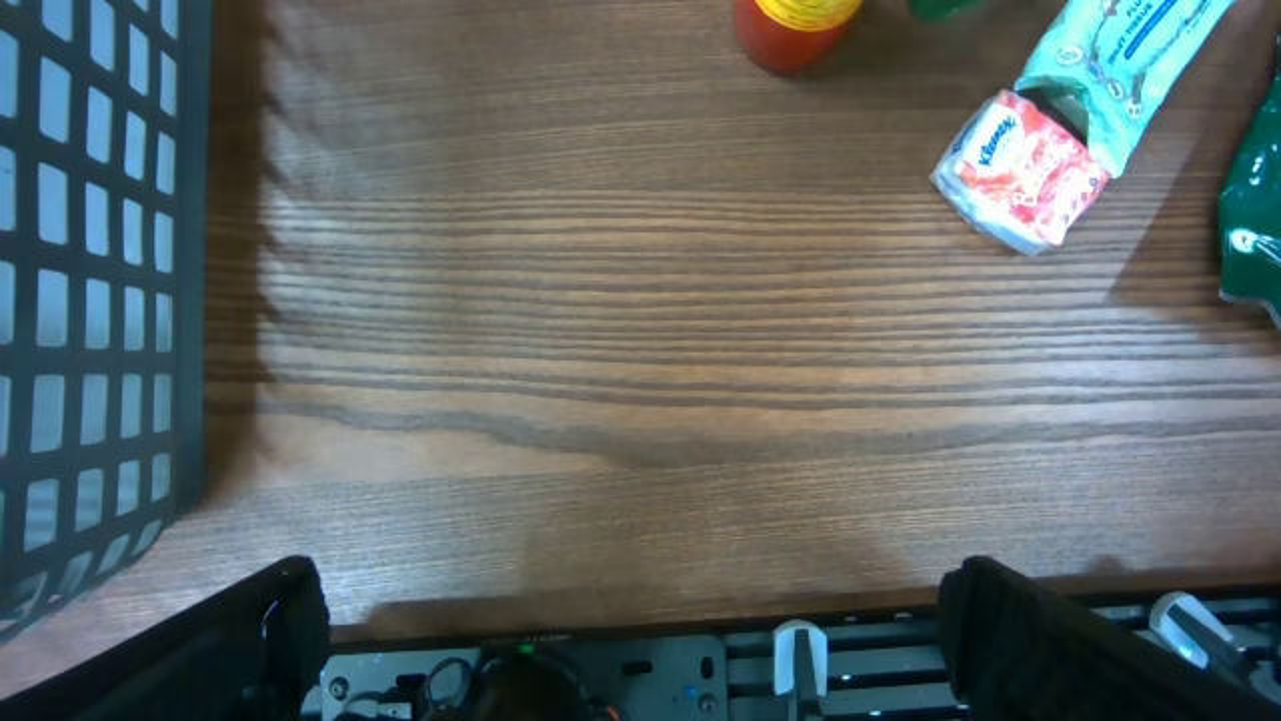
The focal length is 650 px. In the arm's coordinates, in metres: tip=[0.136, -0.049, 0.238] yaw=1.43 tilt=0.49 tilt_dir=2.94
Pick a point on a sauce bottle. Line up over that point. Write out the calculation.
Sauce bottle: at (789, 29)
Where the gripper would land: (625, 441)
Error right in the image ≈ 0.074 m
Error up in the image ≈ 0.197 m
Image right, in the arm's axes = (cos(yaw), sin(yaw)) = (cos(1.43), sin(1.43)) = (0.140, 0.990)
Image up, in the arm's axes = (-sin(yaw), cos(yaw)) = (-0.990, 0.140)
Move = error right × image right + error up × image up = 0.074 × (0.140, 0.990) + 0.197 × (-0.990, 0.140) = (-0.185, 0.101) m
New position = tip + move = (0.136, -0.049) + (-0.185, 0.101) = (-0.049, 0.052) m
Distance to move = √((-0.185)² + 0.101²) = 0.211 m
Lined up before moving (within 0.02 m)? 0.211 ≥ 0.02, so no
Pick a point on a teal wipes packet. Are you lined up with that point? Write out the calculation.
Teal wipes packet: at (1117, 47)
Where the gripper would land: (625, 441)
Error right in the image ≈ 0.252 m
Error up in the image ≈ 0.207 m
Image right, in the arm's axes = (cos(yaw), sin(yaw)) = (cos(1.43), sin(1.43)) = (0.140, 0.990)
Image up, in the arm's axes = (-sin(yaw), cos(yaw)) = (-0.990, 0.140)
Move = error right × image right + error up × image up = 0.252 × (0.140, 0.990) + 0.207 × (-0.990, 0.140) = (-0.170, 0.278) m
New position = tip + move = (0.136, -0.049) + (-0.170, 0.278) = (-0.034, 0.229) m
Distance to move = √((-0.170)² + 0.278²) = 0.326 m
Lined up (within 0.02 m)? 0.326 ≥ 0.02, so no
